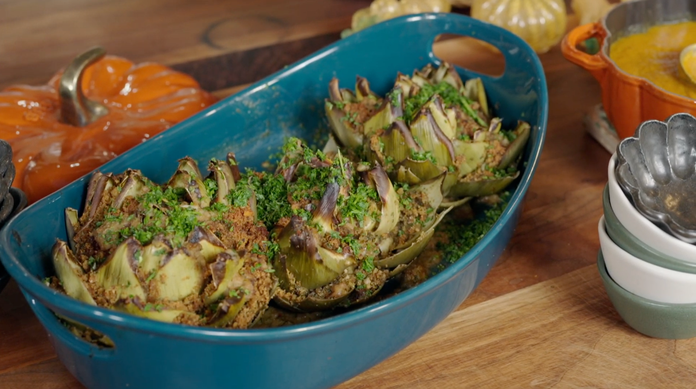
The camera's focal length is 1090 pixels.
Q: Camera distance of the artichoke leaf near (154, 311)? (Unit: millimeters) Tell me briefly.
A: Roughly 563 millimeters from the viewpoint.
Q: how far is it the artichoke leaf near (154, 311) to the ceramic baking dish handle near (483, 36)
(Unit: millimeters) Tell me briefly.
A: 319 millimeters or so.
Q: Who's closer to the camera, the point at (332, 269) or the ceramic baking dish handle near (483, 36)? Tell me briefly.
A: The point at (332, 269), I think.
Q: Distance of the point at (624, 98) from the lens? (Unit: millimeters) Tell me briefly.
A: The depth is 699 millimeters.
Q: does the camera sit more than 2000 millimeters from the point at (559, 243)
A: no
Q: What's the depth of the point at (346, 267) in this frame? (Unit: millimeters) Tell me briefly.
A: Depth: 609 millimeters.
